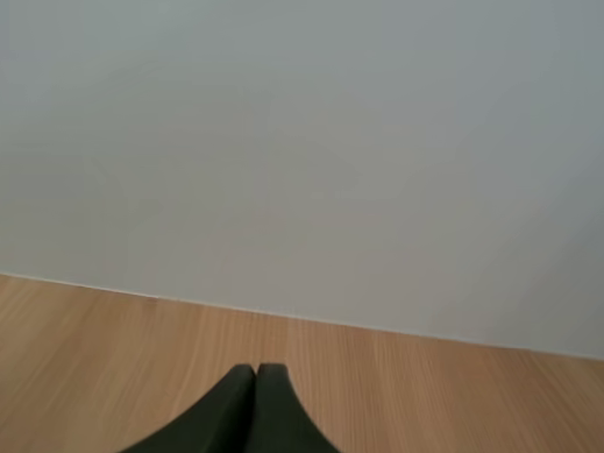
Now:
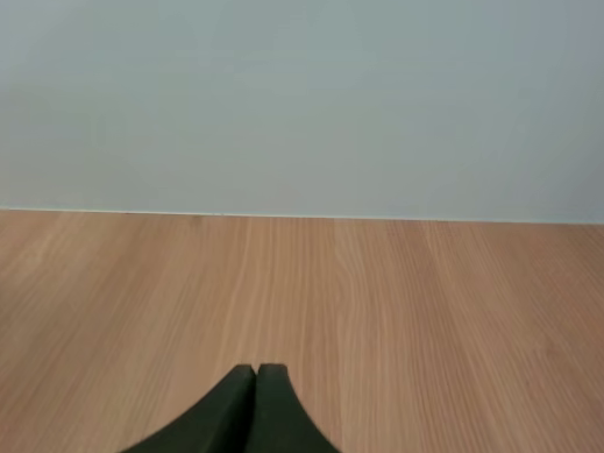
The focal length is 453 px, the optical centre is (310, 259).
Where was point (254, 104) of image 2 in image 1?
[224, 205]
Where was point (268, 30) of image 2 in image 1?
[247, 144]
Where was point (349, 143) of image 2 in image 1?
[311, 252]
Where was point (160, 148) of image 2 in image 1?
[125, 231]
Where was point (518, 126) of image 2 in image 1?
[467, 257]
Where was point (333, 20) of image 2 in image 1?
[309, 145]
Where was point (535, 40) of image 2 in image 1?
[487, 188]
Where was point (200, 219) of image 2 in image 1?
[155, 302]
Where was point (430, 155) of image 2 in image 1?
[384, 272]
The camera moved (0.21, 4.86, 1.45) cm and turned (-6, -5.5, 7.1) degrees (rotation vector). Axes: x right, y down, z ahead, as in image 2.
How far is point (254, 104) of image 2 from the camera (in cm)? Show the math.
Same point in image 1: (224, 205)
Lens distortion: small
Corrected for the turn = (224, 205) rotated by (6, 5.5, -7.1) degrees = (258, 166)
Parallax in y = 166 − 104 = 62 px
Pixels from centre = 166 − 259 = -93 px
Depth = (focal length × move down − pixels from centre × move ahead) / parallax = (453 × 4.86 − (-93) × 1.45) / 62 = (2201.58 − (-134.85)) / 62 = 2336.43 / 62 = 37.7 cm
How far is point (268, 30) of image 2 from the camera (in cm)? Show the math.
Same point in image 1: (247, 144)
Lens distortion: small
Corrected for the turn = (247, 144) rotated by (6, 5.5, -7.1) degrees = (273, 100)
Parallax in y = 100 − 30 = 70 px
Pixels from centre = 100 − 259 = -159 px
Depth = (focal length × move down − pixels from centre × move ahead) / parallax = (453 × 4.86 − (-159) × 1.45) / 70 = (2201.58 − (-230.55)) / 70 = 2432.13 / 70 = 34.7 cm
